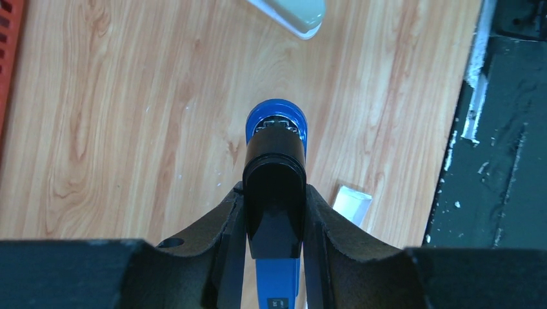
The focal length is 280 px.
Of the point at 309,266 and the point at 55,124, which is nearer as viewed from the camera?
the point at 309,266

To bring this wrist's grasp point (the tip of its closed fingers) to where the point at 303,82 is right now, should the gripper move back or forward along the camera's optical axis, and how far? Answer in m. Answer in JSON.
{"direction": "forward", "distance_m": 0.123}

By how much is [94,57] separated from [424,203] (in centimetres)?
36.0

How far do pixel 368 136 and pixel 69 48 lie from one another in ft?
1.020

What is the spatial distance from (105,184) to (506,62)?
1.352 feet

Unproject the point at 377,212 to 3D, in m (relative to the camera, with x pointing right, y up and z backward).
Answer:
(0.098, -0.055, -0.276)

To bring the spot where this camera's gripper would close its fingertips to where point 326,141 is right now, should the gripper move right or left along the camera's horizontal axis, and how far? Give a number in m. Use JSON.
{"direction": "right", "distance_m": 0.049}

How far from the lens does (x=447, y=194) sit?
271 mm

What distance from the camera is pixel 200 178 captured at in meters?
0.279

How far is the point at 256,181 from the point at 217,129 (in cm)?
17.7

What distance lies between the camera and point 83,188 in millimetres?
283

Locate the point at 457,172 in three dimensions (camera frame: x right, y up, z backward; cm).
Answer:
(17.5, -1.5, -27.0)

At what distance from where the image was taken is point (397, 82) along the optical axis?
270mm

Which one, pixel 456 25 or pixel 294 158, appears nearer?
pixel 294 158

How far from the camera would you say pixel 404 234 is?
276mm

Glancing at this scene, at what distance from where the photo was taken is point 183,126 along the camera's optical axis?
27.8 centimetres

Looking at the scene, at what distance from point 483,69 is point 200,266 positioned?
320mm

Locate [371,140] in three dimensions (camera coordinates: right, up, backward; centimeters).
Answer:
(9.1, 1.7, -27.3)

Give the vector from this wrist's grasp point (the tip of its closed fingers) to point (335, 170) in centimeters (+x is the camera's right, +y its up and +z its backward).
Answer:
(5.8, 0.4, -12.6)

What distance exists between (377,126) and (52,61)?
1.086ft

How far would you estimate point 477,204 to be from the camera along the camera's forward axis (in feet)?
0.883

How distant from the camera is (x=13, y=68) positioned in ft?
0.913

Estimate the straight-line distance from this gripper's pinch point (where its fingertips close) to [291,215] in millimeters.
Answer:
30

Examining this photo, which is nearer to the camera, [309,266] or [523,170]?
[309,266]

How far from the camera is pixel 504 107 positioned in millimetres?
265
